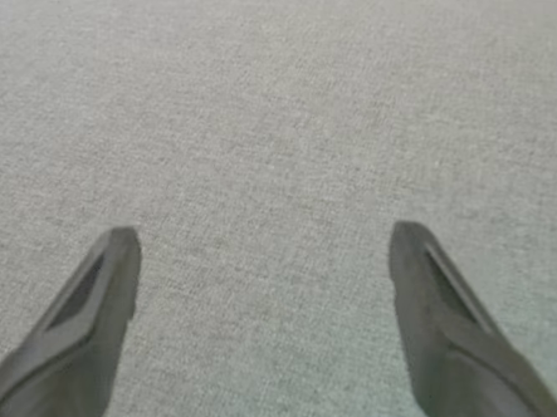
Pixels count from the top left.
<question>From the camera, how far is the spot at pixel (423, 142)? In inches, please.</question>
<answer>8.5</answer>
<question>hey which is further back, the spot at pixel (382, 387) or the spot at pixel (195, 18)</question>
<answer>spot at pixel (195, 18)</answer>
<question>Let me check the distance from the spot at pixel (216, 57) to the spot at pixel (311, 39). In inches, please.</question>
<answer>1.7</answer>
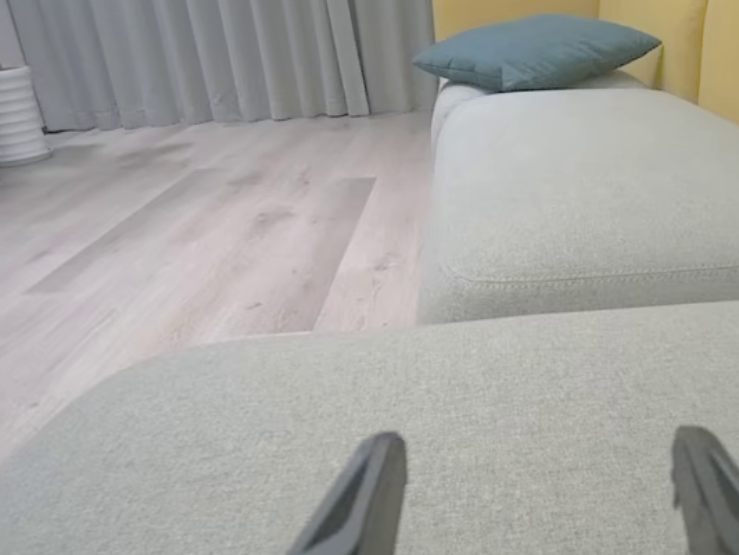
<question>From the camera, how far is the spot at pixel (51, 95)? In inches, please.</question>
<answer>160.0</answer>
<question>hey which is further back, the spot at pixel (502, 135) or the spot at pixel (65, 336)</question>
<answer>spot at pixel (65, 336)</answer>
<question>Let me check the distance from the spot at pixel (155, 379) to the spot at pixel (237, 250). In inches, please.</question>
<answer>57.4</answer>
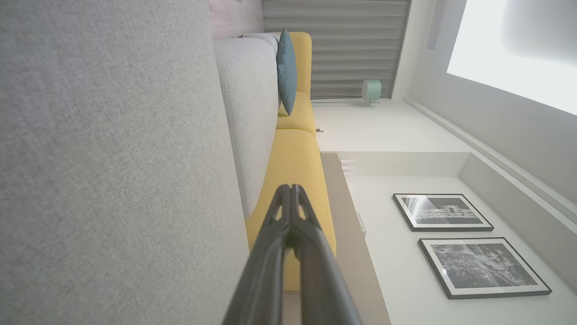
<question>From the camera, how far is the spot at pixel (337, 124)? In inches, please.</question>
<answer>107.2</answer>
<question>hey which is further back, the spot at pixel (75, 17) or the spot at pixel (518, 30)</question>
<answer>spot at pixel (518, 30)</answer>
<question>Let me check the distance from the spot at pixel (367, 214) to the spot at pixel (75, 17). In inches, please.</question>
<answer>72.3</answer>
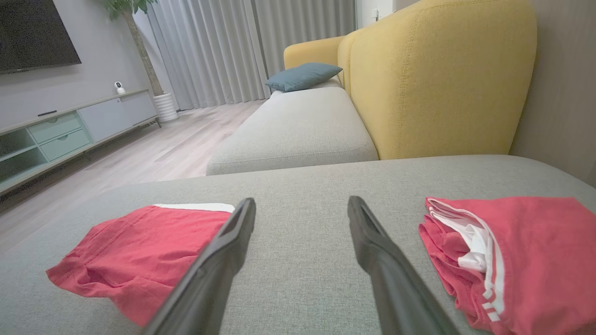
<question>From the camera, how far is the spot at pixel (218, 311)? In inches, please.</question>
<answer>2.6</answer>
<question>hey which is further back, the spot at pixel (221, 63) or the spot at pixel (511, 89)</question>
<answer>spot at pixel (221, 63)</answer>
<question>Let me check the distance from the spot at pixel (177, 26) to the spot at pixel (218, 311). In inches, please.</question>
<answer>176.3</answer>
